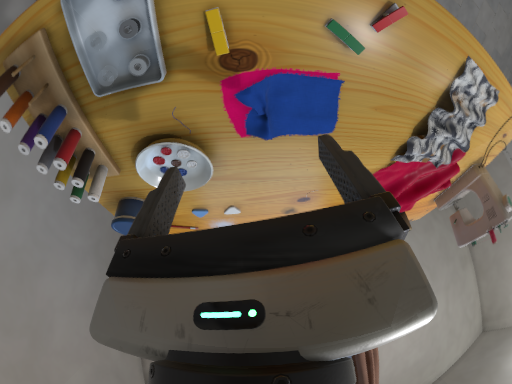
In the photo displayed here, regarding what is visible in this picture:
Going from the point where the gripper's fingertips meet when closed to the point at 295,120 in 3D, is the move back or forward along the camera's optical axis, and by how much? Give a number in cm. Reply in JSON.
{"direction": "forward", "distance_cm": 9.6}

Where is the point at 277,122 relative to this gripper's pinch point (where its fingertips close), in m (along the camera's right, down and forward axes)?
(0.035, -0.067, 0.098)

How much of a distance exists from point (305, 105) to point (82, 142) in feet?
1.027

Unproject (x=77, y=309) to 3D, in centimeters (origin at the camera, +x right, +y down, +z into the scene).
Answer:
(-88.8, 58.5, 57.9)

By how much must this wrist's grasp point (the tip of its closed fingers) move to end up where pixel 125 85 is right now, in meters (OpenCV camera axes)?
(-0.133, -0.090, 0.009)

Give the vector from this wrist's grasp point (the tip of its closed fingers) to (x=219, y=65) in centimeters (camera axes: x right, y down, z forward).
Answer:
(-3.1, -10.5, 2.3)

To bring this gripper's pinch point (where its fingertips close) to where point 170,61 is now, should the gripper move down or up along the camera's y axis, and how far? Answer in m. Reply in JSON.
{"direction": "up", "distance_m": 0.108}

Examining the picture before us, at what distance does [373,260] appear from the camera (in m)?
0.045

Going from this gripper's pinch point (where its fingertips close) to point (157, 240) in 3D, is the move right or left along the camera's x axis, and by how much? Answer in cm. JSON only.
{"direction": "left", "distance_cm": 3.2}

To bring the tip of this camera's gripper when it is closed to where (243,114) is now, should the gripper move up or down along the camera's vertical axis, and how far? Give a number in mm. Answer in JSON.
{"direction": "up", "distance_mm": 72}

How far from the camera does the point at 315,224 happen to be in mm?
61

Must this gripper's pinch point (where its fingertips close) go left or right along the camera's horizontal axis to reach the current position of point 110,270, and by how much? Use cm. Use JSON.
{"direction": "left", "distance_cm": 5.2}

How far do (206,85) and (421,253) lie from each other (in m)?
2.341

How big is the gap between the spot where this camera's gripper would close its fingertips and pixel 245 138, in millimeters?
132

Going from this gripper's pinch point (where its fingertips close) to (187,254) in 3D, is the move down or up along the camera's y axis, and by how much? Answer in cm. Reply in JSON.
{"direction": "down", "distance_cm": 4.5}

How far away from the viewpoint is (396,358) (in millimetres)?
989

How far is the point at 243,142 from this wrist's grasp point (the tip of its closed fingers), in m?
0.137

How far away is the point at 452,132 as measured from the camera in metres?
0.244

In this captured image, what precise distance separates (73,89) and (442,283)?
277.0 cm

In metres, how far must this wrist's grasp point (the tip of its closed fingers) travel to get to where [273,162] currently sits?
0.182
